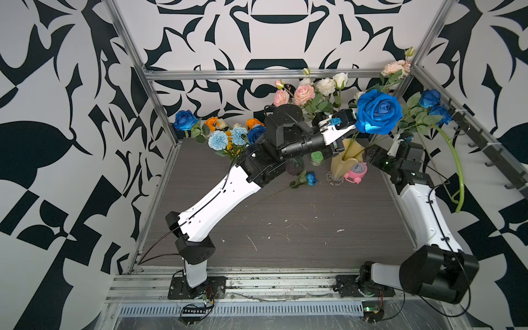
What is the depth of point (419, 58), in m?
0.888
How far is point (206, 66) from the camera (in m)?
0.937
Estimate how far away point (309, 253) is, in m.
0.833
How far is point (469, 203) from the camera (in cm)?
67.5
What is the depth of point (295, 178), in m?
1.060
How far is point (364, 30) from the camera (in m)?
0.835
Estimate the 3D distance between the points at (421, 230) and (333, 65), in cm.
76.0
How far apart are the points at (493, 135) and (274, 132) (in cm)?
70.5
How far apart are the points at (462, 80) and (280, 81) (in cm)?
63.3
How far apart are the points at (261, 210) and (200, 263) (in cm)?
48.0
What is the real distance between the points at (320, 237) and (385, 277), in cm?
31.2
